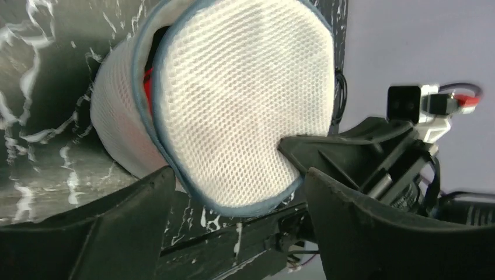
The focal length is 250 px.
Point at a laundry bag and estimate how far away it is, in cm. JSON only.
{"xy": [236, 93], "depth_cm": 16.5}
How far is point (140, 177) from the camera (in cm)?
25.0
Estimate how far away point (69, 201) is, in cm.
22.0
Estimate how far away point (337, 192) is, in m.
0.103
